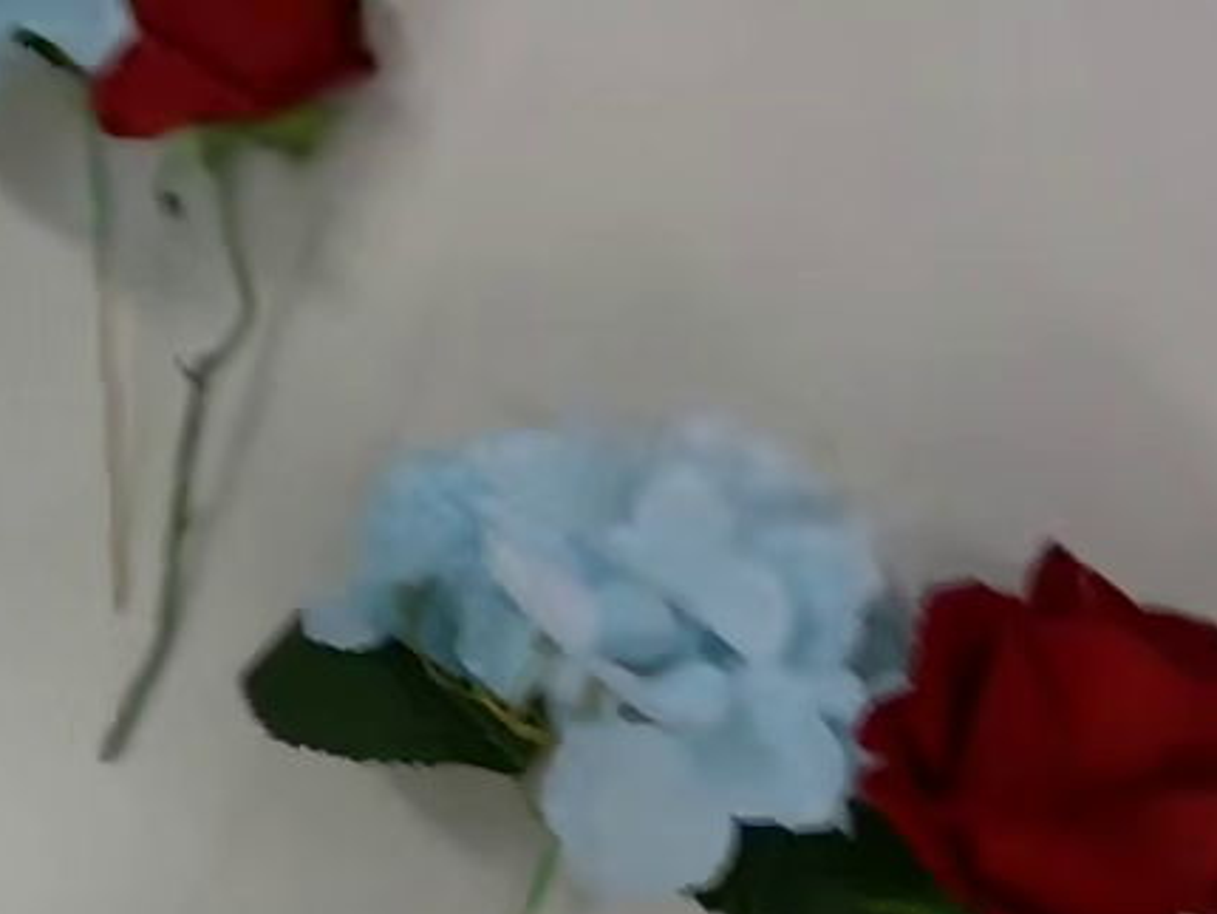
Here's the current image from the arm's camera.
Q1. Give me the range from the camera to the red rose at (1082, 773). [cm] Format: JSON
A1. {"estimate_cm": 19.6}

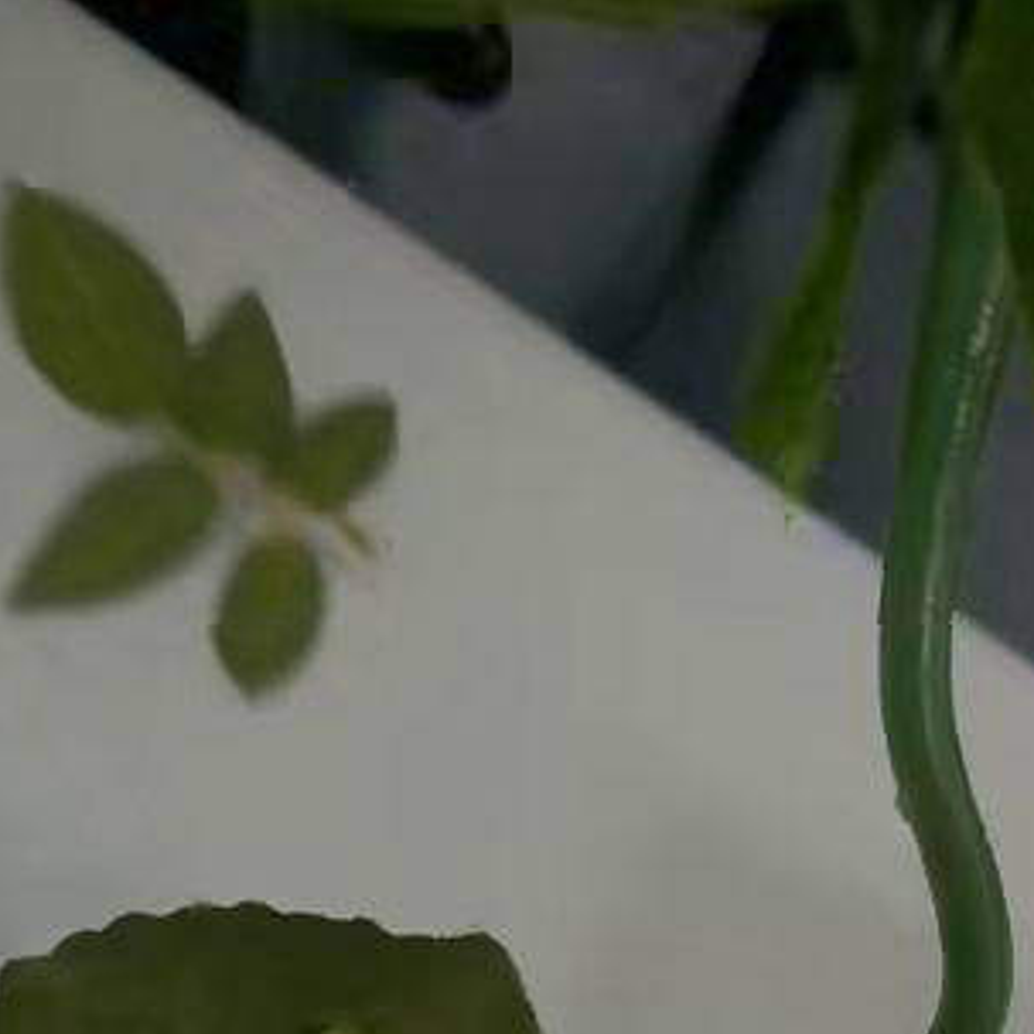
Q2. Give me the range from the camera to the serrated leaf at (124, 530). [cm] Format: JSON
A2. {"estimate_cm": 36.5}

